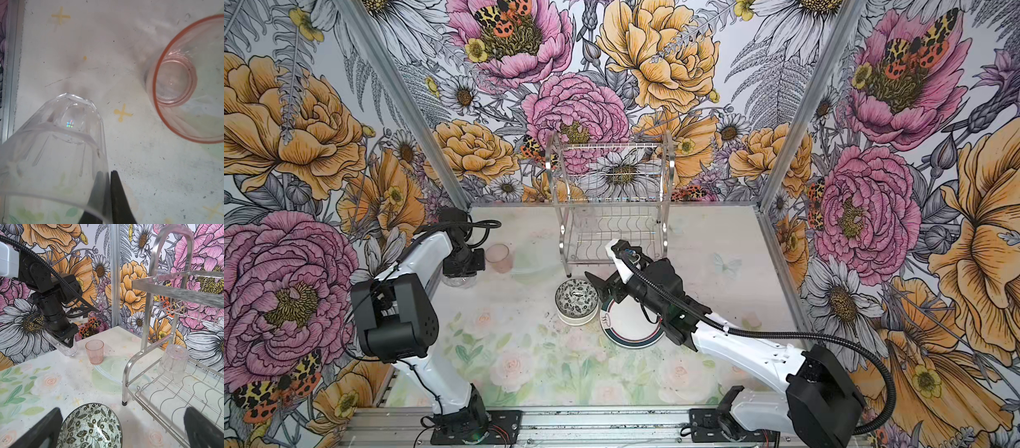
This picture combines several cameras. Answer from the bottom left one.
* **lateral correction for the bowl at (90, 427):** left
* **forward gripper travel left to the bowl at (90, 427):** 4.2 in
